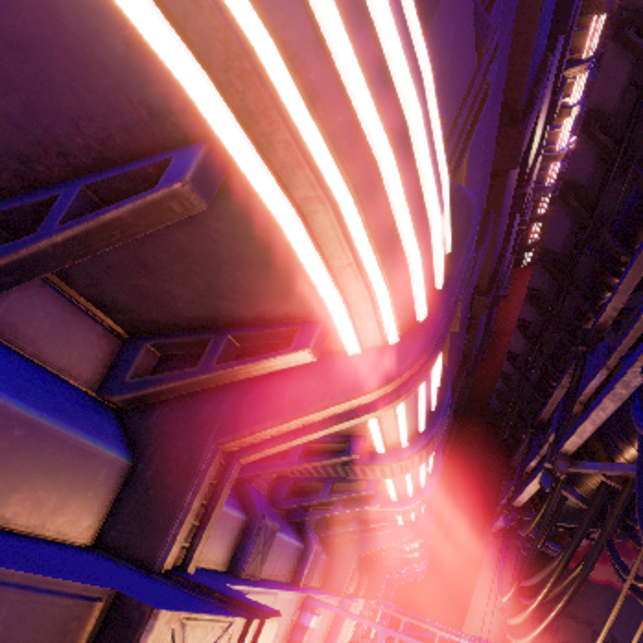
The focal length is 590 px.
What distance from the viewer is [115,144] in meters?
1.47

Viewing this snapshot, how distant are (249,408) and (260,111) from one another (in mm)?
1193

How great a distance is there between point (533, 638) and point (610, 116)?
1004cm

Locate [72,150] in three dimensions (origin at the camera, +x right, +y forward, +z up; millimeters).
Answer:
(-567, 1498, 382)

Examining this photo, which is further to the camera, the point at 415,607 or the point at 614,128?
the point at 415,607

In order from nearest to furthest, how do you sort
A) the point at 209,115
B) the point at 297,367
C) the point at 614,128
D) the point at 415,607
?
the point at 209,115, the point at 297,367, the point at 614,128, the point at 415,607

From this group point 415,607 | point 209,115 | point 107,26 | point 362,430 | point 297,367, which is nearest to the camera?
point 107,26

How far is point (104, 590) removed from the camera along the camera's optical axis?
56.4 inches

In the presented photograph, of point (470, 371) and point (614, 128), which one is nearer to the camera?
point (614, 128)

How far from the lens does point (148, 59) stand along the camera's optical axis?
1.27m

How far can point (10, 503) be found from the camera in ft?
5.77

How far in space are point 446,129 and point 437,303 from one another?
0.75 meters

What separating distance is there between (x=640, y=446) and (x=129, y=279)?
5.99 metres

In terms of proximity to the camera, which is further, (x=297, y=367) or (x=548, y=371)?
(x=548, y=371)

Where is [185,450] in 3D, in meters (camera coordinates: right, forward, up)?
(-0.50, 2.22, -0.49)

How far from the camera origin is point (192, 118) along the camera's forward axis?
138 cm

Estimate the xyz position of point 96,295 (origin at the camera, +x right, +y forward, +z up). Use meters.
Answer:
(-0.73, 2.05, 0.07)

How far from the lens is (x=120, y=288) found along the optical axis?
2.00 meters

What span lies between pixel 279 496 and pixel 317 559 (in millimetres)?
1424

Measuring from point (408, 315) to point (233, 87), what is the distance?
3.68ft

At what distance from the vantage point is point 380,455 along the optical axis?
364 cm

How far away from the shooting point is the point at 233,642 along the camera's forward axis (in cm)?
177

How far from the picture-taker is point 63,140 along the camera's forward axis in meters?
1.48
